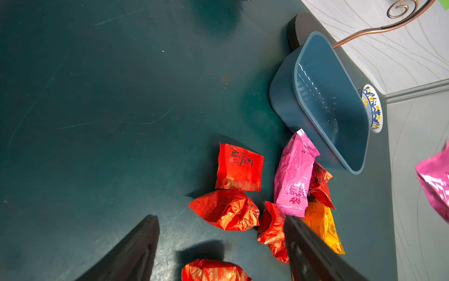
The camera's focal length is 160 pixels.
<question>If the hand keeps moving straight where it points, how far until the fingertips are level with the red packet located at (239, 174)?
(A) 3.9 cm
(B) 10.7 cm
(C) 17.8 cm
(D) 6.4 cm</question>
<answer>(B)</answer>
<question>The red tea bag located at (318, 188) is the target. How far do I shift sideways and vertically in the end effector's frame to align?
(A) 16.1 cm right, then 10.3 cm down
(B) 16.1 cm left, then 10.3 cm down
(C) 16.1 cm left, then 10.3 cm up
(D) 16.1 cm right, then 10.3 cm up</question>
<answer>(A)</answer>
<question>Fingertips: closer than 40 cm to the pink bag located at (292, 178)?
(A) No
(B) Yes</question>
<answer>(B)</answer>
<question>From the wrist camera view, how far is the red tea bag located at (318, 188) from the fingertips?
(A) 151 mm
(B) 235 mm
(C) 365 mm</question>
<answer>(B)</answer>
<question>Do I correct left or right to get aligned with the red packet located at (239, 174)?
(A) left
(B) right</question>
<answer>(B)</answer>
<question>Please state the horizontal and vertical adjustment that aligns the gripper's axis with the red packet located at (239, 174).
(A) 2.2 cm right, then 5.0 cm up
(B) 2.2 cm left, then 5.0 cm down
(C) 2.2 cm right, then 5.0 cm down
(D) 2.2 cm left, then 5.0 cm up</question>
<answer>(C)</answer>
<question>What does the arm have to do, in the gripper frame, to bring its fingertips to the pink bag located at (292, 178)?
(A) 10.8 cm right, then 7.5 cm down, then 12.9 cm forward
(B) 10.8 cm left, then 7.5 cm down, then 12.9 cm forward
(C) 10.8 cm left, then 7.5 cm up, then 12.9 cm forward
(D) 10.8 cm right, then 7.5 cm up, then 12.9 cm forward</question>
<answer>(A)</answer>
